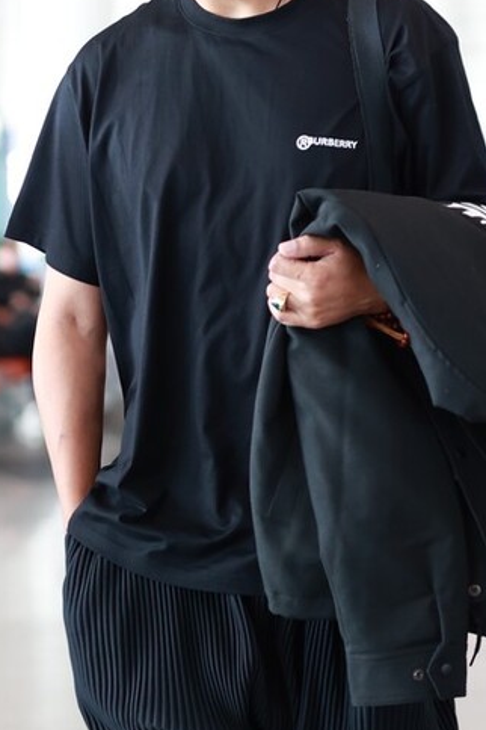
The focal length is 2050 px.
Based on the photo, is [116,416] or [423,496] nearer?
[423,496]

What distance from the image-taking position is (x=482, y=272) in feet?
8.73

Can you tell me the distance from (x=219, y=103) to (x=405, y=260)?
15.9 inches

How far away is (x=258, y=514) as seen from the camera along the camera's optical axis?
8.80 ft

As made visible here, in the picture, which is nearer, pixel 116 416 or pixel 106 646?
pixel 106 646

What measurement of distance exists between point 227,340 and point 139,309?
0.13 m

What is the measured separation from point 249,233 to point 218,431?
0.28 m

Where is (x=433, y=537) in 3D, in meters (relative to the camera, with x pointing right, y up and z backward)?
(0.25, -0.22, -2.63)

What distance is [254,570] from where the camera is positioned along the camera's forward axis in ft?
9.16

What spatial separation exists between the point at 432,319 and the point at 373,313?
139 mm

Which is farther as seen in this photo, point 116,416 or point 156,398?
point 116,416

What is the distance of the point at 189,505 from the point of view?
285 cm

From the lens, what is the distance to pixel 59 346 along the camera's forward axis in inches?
120

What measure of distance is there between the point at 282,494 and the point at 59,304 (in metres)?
0.54

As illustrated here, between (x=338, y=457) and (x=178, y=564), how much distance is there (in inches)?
12.7

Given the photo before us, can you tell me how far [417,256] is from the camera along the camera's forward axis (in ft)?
8.50

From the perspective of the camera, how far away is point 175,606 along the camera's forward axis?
2836 millimetres

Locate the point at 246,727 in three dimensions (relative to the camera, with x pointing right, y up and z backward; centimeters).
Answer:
(1, -50, -283)

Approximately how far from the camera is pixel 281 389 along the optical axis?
2.69 m

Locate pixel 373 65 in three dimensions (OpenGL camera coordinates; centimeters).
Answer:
(18, 40, -279)

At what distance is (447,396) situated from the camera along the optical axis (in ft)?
8.36
